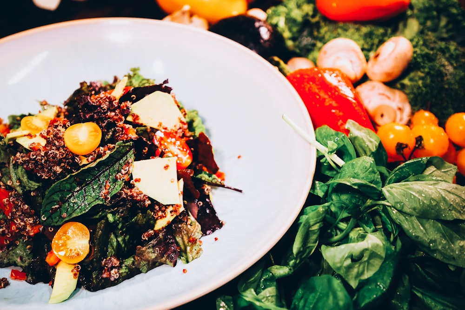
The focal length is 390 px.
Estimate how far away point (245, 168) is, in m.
0.29
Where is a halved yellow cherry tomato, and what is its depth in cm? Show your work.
Pixel: (71, 242)
Endpoints: (65, 262), (78, 221)
Size in pixels = sqrt((78 - 65)**2 + (262 - 221)**2) = 43 px
Actual size ~ 2.6 cm
Depth = focal length * actual size / size in pixels = 390 * 2.6 / 43 = 23.6 cm
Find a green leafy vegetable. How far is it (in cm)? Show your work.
Pixel: (86, 187)
Endpoints: (41, 220), (133, 151)
Size in pixels = sqrt((133 - 41)**2 + (220 - 151)**2) = 115 px
Actual size ~ 7.2 cm
Depth = focal length * actual size / size in pixels = 390 * 7.2 / 115 = 24.4 cm
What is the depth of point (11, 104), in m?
0.31
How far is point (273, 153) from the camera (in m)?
0.28
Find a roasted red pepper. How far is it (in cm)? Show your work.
Pixel: (329, 97)
Endpoints: (294, 71), (374, 130)
Size in pixels = sqrt((374 - 294)**2 + (130 - 71)**2) = 99 px
Actual size ~ 8.1 cm
Depth = focal length * actual size / size in pixels = 390 * 8.1 / 99 = 31.9 cm
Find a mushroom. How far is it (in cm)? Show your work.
Pixel: (384, 102)
Endpoints: (356, 86), (409, 118)
Size in pixels = sqrt((409 - 356)**2 + (118 - 86)**2) = 62 px
Actual size ~ 5.5 cm
Depth = focal length * actual size / size in pixels = 390 * 5.5 / 62 = 34.6 cm
